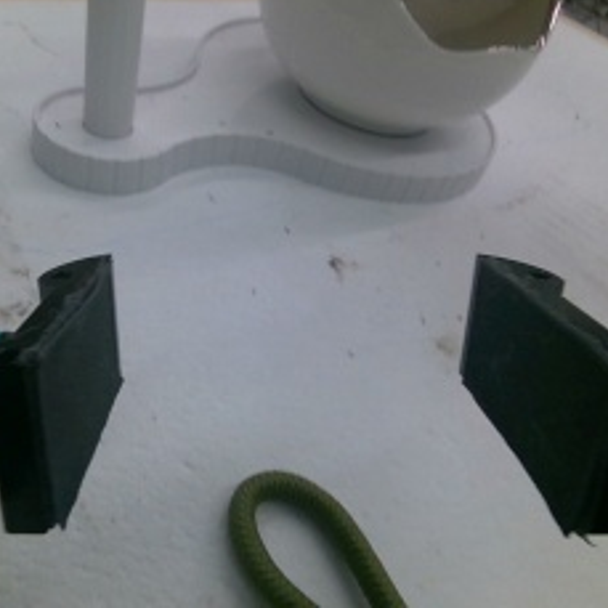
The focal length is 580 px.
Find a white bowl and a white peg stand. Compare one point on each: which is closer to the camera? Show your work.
White bowl: pixel (404, 43), depth ≈ 22.3 cm
White peg stand: pixel (227, 115), depth ≈ 25.7 cm
Comparison: 22.3 < 25.7
Answer: white bowl
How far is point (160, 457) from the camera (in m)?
0.15
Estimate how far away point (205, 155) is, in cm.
24.6
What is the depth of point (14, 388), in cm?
7.3
